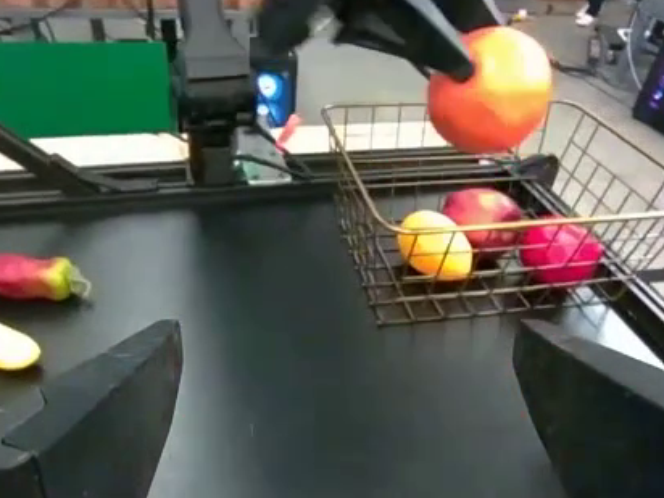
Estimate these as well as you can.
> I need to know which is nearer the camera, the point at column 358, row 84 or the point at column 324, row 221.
the point at column 324, row 221
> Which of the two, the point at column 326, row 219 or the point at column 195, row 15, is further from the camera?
the point at column 326, row 219
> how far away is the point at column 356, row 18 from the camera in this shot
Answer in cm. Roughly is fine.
29cm
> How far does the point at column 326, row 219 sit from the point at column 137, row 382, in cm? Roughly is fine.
50cm
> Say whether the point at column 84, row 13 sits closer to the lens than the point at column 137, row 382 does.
no
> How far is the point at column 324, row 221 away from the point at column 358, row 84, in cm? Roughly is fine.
268cm
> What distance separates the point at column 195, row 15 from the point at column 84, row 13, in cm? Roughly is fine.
102cm
